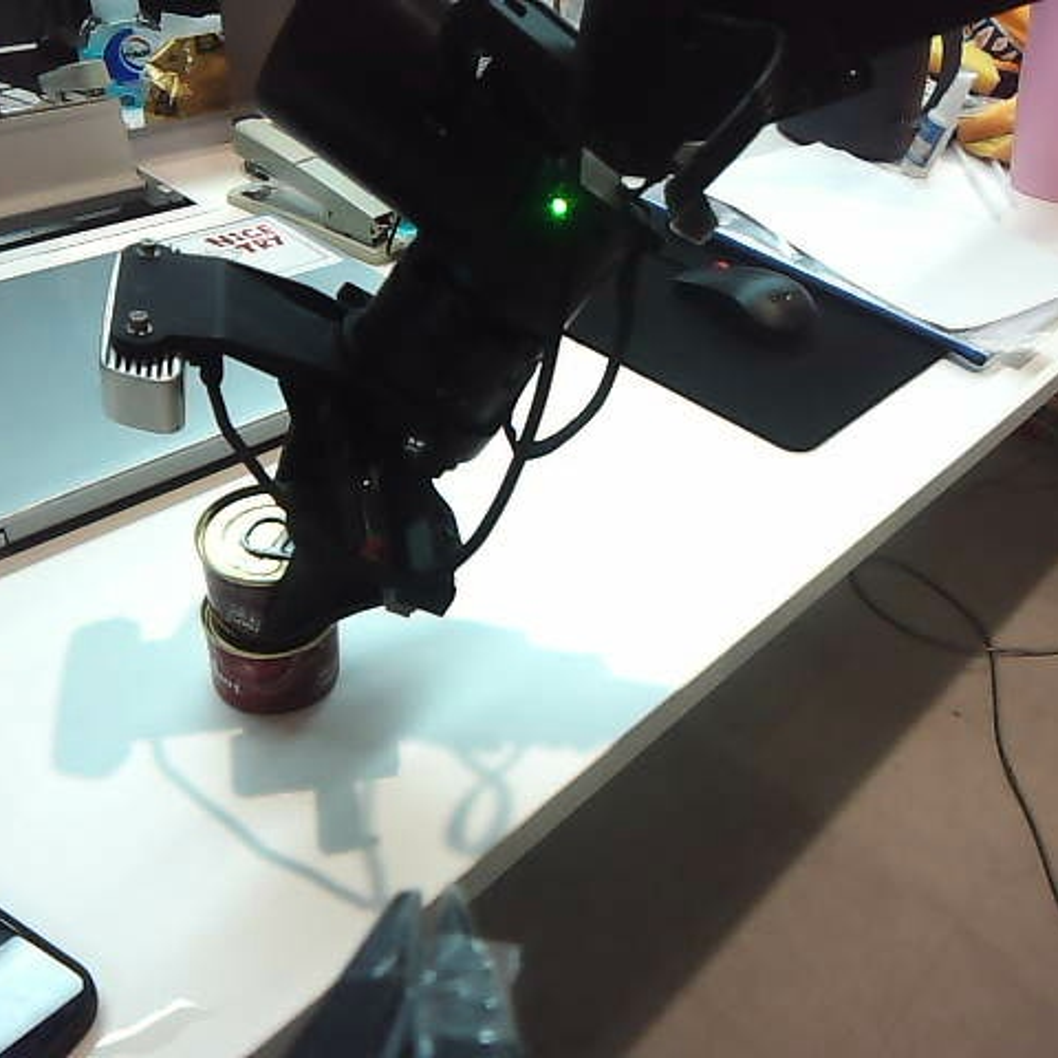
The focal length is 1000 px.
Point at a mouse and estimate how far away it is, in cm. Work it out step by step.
Location: (763, 298)
Opposite edges: (703, 267), (807, 325)
Apparent size = √((807 - 703)² + (325 - 267)²) = 119 px
Actual size ≈ 8.8 cm
Depth = focal length × actual size / apparent size = 1000 × 8.8 / 119 = 73.9 cm
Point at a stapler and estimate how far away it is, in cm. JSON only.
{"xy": [298, 186], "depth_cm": 75.5}
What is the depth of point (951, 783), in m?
1.435
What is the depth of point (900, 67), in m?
0.922
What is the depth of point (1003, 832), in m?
1.377
